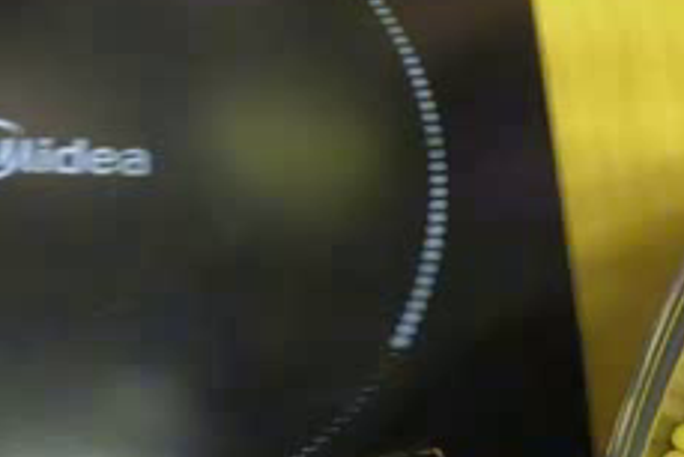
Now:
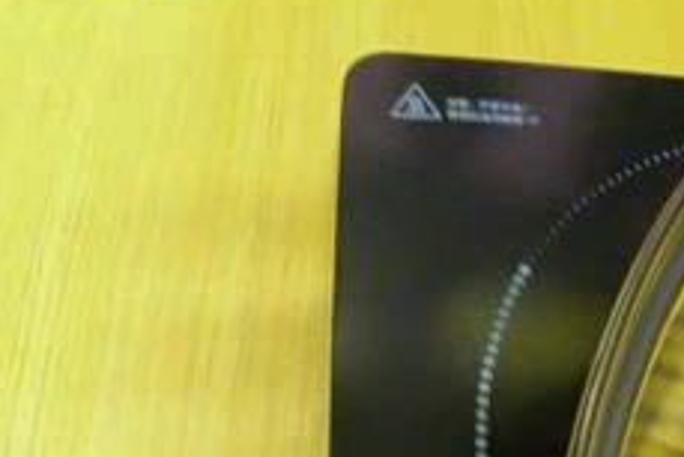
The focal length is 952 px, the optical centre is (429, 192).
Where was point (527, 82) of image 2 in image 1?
out of view
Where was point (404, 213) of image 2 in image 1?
out of view
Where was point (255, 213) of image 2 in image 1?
out of view
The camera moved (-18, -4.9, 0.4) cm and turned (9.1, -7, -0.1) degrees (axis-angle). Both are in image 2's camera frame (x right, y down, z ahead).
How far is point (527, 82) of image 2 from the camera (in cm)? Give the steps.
In image 1: out of view, so can't triangulate
Estimated depth ≈ 27.8 cm
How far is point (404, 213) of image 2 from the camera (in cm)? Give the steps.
In image 1: out of view, so can't triangulate
Estimated depth ≈ 25.1 cm
